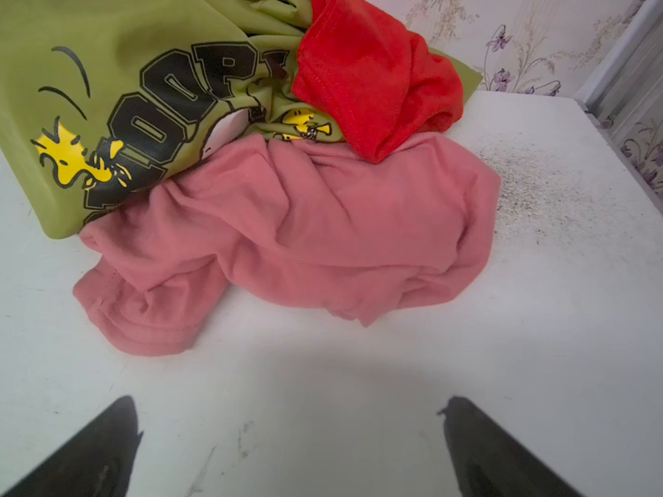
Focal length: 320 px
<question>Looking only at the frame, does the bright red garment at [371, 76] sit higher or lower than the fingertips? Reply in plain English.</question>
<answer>The bright red garment at [371, 76] is higher in the frame.</answer>
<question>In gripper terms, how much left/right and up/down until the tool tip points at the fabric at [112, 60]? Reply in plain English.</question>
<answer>Jog 0.084 metres to the left and 0.088 metres up.</answer>
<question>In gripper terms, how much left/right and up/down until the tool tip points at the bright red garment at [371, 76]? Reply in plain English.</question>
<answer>Jog 0.060 metres to the right and 0.080 metres up.</answer>
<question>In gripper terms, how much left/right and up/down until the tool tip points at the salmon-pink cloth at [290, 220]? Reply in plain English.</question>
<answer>Jog 0.003 metres to the right and 0.007 metres up.</answer>
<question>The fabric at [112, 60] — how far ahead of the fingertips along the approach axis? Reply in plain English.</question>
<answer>Roughly 0.113 metres.</answer>
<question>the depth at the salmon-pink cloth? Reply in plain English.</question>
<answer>The salmon-pink cloth sits about 0.193 metres away.</answer>
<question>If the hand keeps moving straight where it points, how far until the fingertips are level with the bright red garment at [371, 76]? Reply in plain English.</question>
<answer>Approx. 0.178 metres.</answer>
